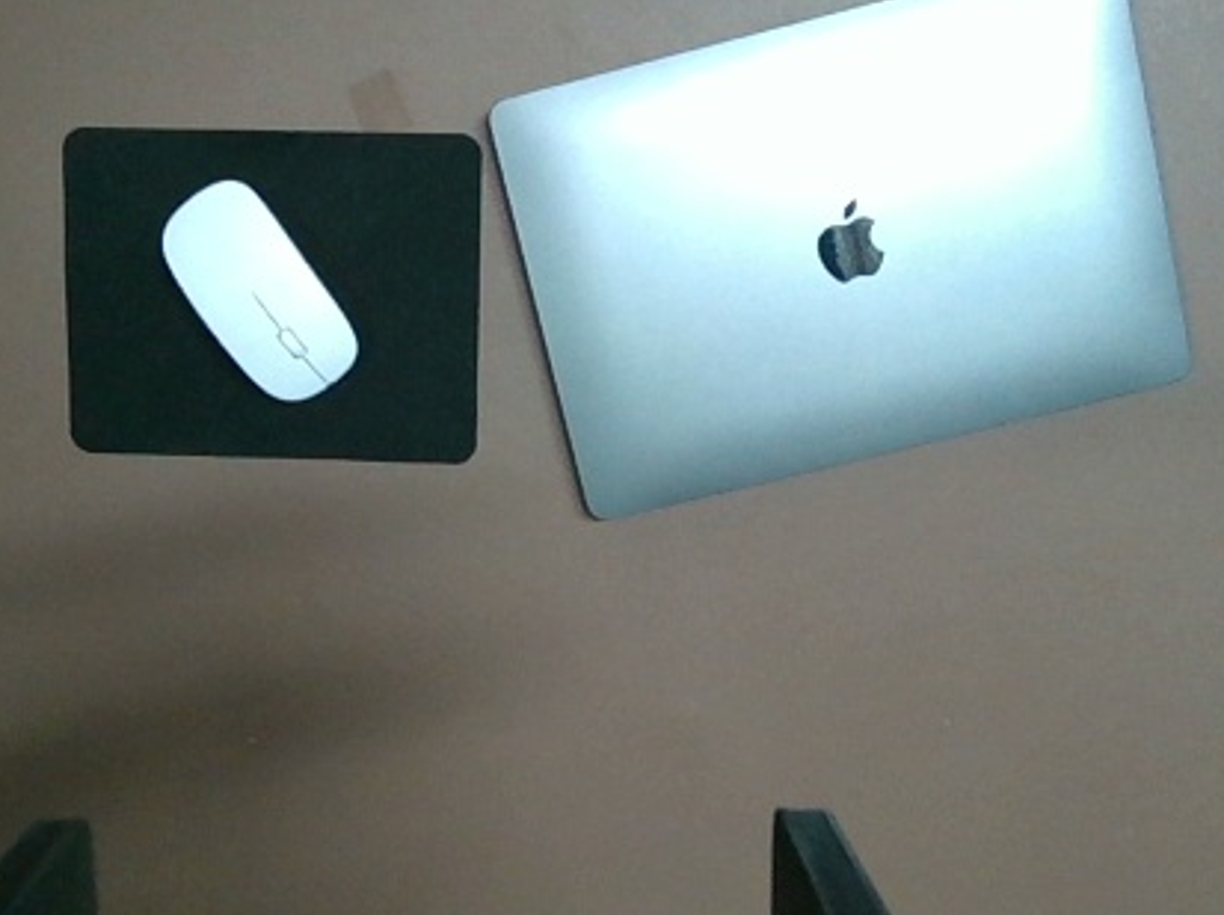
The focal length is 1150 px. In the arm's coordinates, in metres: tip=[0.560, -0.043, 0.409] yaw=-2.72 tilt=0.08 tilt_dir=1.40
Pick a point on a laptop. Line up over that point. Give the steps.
Laptop: at (863, 232)
Where the gripper would land: (529, 403)
Gap right in the picture ≈ 0.161 m
Gap up in the picture ≈ 0.081 m
Picture right, in the arm's axes = (cos(yaw), sin(yaw)) = (cos(-2.72), sin(-2.72)) = (-0.912, -0.409)
Picture up, in the arm's axes = (-sin(yaw), cos(yaw)) = (0.409, -0.912)
Move = gap right · picture right + gap up · picture up = 0.161 · (-0.912, -0.409) + 0.081 · (0.409, -0.912) = (-0.114, -0.140) m
Target = tip + move = (0.560, -0.043) + (-0.114, -0.140) = (0.446, -0.183) m
Length of the move = √((-0.114)² + (-0.140)²) = 0.181 m
Already lined up (within 0.02 m)? 0.181 ≥ 0.02, so no
